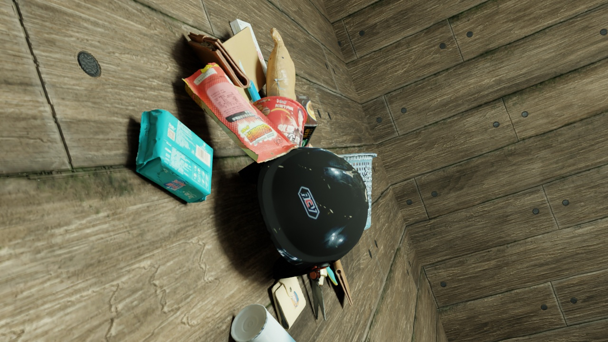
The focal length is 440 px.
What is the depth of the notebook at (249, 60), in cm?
101.0
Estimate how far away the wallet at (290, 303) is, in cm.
85.6
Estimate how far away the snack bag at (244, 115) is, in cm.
75.9
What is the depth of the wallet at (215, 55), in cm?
83.0
